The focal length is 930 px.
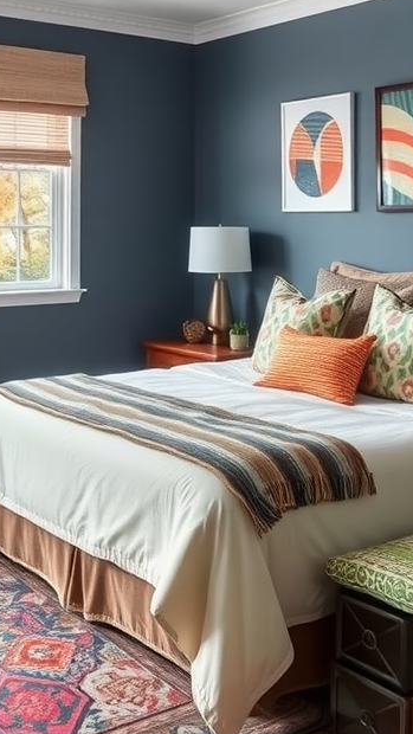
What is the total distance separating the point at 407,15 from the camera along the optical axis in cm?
471

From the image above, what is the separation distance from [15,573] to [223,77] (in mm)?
3510

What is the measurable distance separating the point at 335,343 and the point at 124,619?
4.76 ft

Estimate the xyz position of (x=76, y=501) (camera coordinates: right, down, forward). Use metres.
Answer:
(-0.44, 0.45, 3.16)

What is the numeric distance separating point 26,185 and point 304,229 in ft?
5.45

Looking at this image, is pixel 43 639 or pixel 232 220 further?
pixel 232 220

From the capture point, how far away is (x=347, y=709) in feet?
8.33

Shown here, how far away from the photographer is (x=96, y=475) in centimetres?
307

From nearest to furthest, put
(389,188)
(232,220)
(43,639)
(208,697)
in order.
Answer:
(208,697) < (43,639) < (389,188) < (232,220)

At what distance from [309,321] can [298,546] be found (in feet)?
5.49

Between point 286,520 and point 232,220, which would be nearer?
point 286,520

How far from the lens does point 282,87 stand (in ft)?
17.9

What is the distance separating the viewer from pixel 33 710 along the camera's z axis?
107 inches

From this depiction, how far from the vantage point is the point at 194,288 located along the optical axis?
6.26m

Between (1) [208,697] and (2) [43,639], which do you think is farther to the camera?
(2) [43,639]

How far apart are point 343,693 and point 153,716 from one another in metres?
0.55

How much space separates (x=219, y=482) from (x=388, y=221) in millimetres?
2704

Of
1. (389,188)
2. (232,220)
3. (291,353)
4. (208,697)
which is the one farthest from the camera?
(232,220)

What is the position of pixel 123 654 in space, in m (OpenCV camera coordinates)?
(-0.27, 0.92, 3.07)

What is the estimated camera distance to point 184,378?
167 inches

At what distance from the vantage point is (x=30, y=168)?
5.43m

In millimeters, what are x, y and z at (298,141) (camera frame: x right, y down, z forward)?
(536, -1306, 5364)

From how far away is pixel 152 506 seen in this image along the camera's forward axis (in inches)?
111
